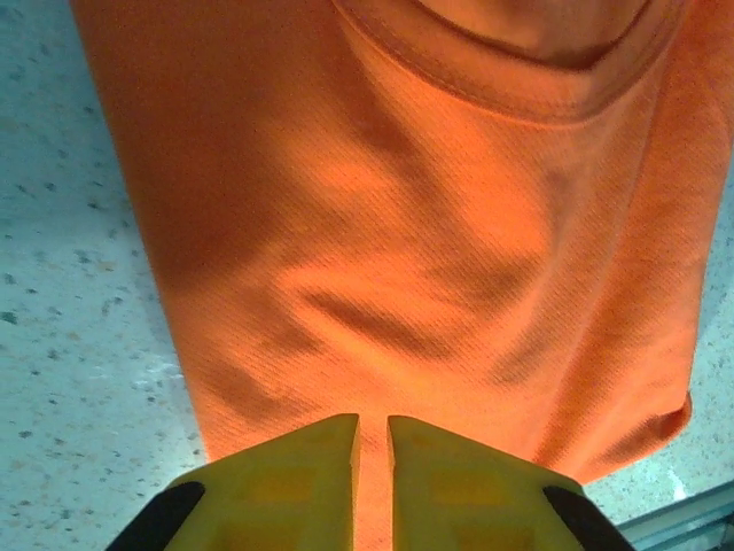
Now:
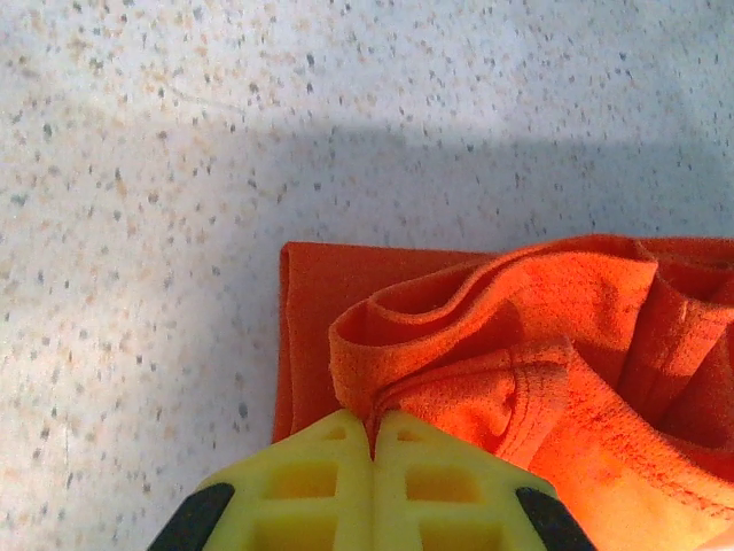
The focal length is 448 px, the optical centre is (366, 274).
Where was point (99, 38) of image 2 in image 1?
out of view
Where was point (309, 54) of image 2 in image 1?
out of view
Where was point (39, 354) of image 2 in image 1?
out of view
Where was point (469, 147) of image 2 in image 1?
out of view
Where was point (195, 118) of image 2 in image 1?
out of view
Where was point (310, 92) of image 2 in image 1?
out of view
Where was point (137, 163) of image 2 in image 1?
out of view
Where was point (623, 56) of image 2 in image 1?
out of view
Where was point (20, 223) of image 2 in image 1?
out of view
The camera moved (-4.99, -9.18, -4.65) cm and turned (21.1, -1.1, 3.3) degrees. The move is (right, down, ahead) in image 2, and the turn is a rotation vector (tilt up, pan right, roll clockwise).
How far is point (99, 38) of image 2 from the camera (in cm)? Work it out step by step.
In image 1: out of view, so can't triangulate
Depth ≈ 15.7 cm
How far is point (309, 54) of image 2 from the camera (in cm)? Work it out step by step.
In image 1: out of view, so can't triangulate
Depth ≈ 18.1 cm
